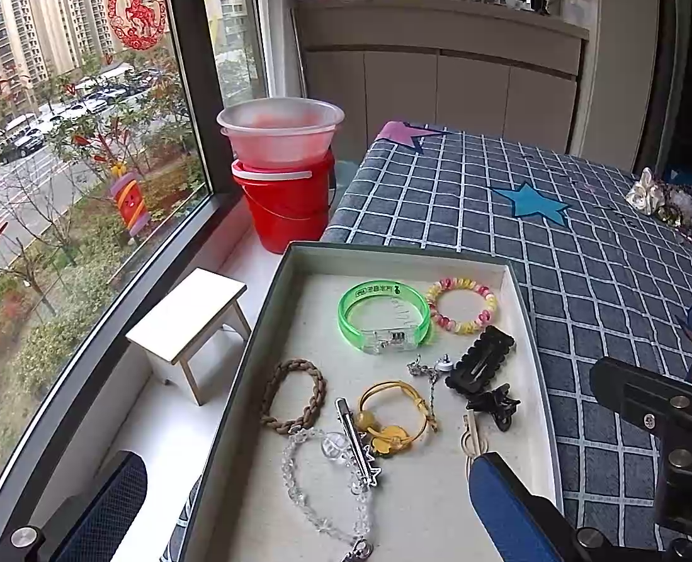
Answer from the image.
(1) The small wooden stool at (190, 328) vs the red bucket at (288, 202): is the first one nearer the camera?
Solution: yep
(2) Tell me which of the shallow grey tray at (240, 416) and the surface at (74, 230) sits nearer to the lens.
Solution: the shallow grey tray at (240, 416)
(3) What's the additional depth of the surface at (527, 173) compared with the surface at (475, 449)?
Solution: 35.9 cm
